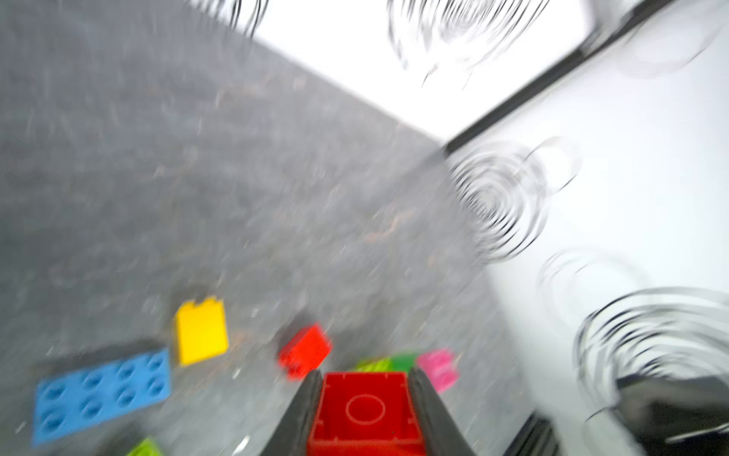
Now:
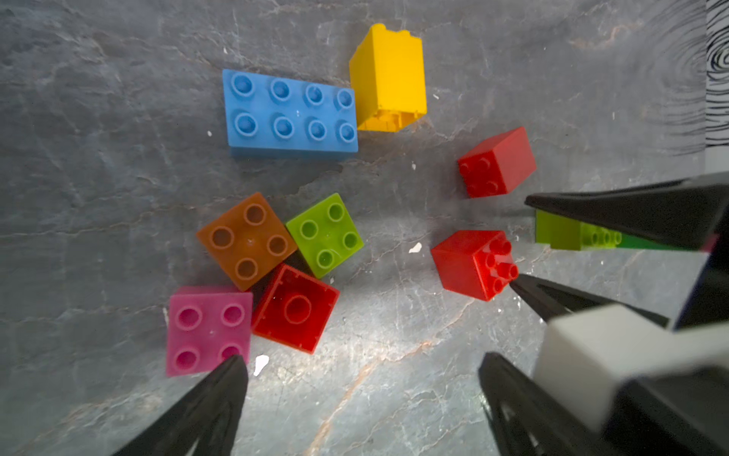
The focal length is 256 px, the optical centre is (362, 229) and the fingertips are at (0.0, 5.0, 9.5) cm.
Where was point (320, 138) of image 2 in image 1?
[130, 402]
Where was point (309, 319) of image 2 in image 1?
out of view
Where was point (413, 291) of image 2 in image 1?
out of view
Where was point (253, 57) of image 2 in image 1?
[79, 345]
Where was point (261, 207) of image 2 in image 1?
out of view
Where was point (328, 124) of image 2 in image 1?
[139, 386]
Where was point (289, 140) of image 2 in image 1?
[97, 416]
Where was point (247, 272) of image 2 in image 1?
out of view
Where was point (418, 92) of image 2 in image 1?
[219, 338]
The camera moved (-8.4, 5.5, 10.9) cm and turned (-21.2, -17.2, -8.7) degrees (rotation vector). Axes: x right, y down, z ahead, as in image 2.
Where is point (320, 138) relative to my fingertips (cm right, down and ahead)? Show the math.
Match in image 1: (130, 402)
Lens distortion: small, but non-square pixels can throw off triangulation
Estimated depth ~ 12.5 cm
Right of the camera ~ -2.0 cm
Down from the camera ~ -4.2 cm
From the fingertips = (right, down, depth) - fingertips = (-2.0, -4.2, 12.5) - (0.0, 5.0, 9.5) = (-2.0, -9.2, 3.0) cm
If I closed now, would that point be between the fingertips? no
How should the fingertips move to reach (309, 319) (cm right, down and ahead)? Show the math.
Match in image 1: out of view, so can't triangulate
Estimated depth ~ 12.8 cm
Right of the camera ~ -2.6 cm
Down from the camera ~ 4.2 cm
From the fingertips = (right, down, depth) - fingertips = (-2.6, 4.2, 12.8) - (0.0, 5.0, 9.5) = (-2.6, -0.8, 3.3) cm
If I closed now, would that point be between the fingertips? no
